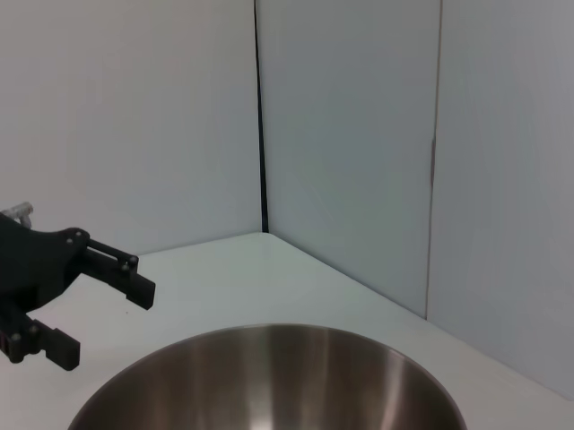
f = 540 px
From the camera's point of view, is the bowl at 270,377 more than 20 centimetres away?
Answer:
yes
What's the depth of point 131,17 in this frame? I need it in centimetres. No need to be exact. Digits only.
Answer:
74
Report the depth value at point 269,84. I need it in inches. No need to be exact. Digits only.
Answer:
33
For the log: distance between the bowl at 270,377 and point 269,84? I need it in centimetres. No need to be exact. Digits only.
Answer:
54
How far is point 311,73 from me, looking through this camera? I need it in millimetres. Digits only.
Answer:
728
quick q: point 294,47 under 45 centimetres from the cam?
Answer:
no
